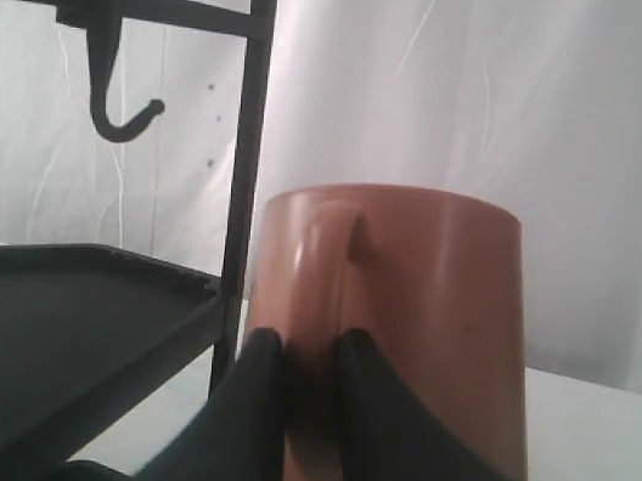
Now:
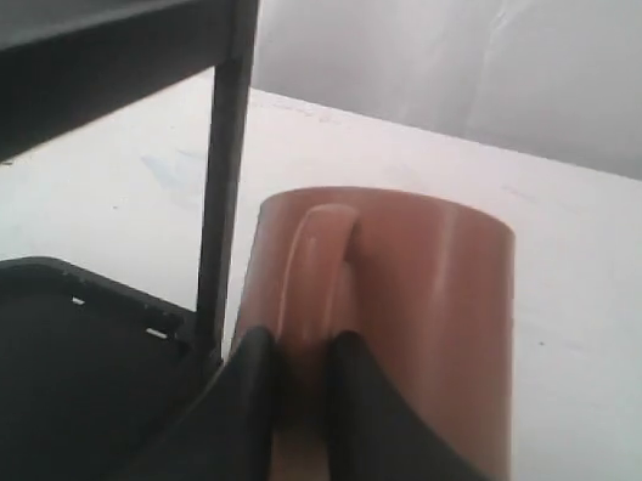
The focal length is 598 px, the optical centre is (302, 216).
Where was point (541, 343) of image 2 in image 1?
out of view
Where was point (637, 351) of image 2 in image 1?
out of view
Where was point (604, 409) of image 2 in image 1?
out of view
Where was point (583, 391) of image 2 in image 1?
out of view
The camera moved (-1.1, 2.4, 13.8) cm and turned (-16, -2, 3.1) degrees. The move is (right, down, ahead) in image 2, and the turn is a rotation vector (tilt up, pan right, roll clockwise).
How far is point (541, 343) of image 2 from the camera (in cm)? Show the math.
In image 1: out of view, so can't triangulate
Estimated depth: about 34.4 cm
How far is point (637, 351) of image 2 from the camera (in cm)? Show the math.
In image 1: out of view, so can't triangulate
Estimated depth: about 34.6 cm
